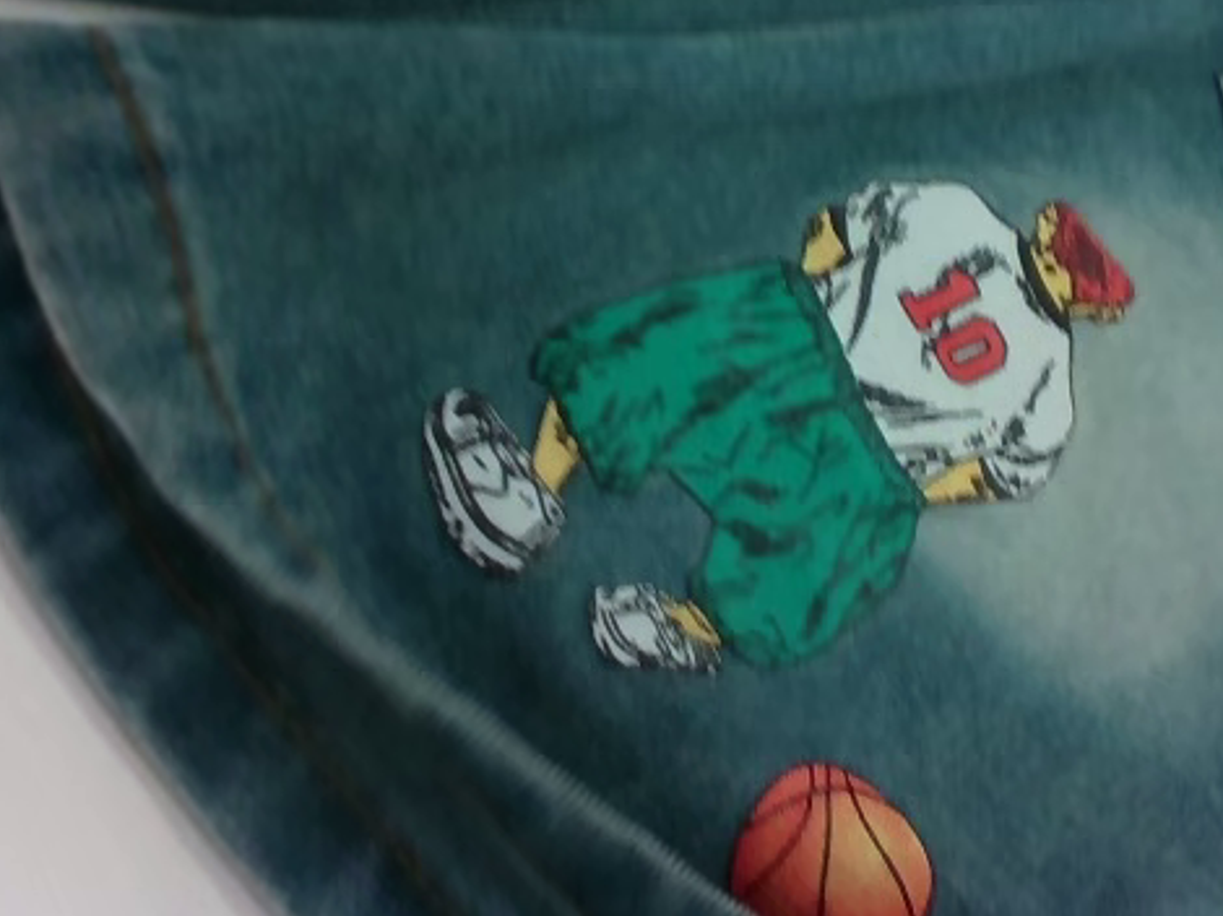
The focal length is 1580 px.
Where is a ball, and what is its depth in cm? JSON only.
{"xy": [823, 849], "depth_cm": 21.2}
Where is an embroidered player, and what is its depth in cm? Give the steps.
Pixel: (860, 386)
Endpoints: (729, 272), (876, 600)
Span in the image = sqrt((876 - 729)**2 + (600 - 272)**2) = 359 px
Actual span ~ 5.5 cm
Depth = focal length * actual span / span in the image = 1580 * 5.5 / 359 = 24.2 cm
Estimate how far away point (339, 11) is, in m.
0.213
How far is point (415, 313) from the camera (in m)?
0.208
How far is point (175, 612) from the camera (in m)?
0.175
